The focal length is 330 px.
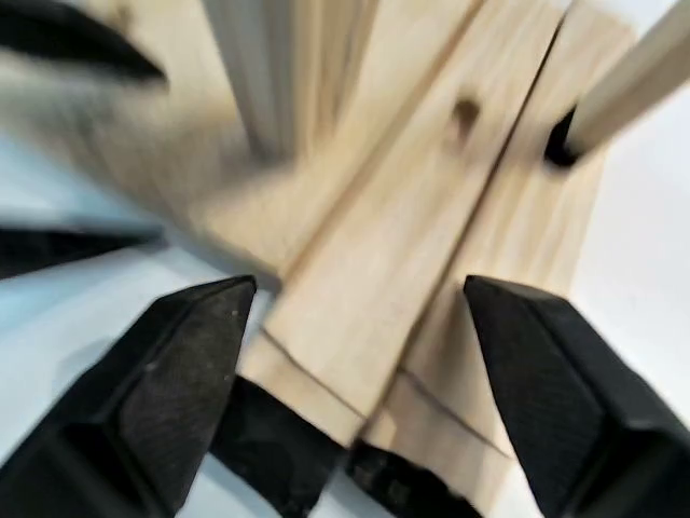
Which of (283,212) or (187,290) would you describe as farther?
(283,212)

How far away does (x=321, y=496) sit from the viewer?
79 millimetres

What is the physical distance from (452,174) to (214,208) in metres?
0.083

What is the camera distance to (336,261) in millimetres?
100

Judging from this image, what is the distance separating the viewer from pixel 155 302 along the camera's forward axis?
2.67 inches

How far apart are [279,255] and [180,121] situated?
0.209 feet

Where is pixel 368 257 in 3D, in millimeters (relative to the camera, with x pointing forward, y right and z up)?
(102, 6, 6)

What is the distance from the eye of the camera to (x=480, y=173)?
11.9 centimetres

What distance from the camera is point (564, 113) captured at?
0.125m

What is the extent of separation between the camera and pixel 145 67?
10.3cm

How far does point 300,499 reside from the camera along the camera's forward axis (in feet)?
0.259

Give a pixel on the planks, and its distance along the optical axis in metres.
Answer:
[356,314], 0.095 metres

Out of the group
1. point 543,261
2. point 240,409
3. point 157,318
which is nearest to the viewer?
point 157,318

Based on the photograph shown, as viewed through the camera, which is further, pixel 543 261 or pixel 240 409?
pixel 543 261

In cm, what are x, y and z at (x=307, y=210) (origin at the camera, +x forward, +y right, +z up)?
(10.3, -1.3, 2.0)

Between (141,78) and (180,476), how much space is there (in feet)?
0.374

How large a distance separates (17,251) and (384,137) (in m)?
0.110

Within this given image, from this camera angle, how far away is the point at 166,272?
111 millimetres
